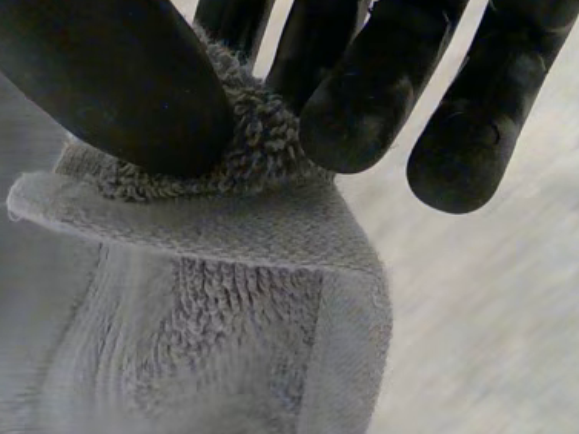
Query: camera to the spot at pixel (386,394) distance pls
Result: 56.1 centimeters
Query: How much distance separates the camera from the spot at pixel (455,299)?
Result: 55.7 centimeters
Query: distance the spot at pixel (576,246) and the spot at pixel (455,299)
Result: 11.4 centimeters
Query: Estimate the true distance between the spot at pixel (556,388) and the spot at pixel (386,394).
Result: 14.5 centimeters
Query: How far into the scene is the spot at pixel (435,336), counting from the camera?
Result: 55.7 centimeters
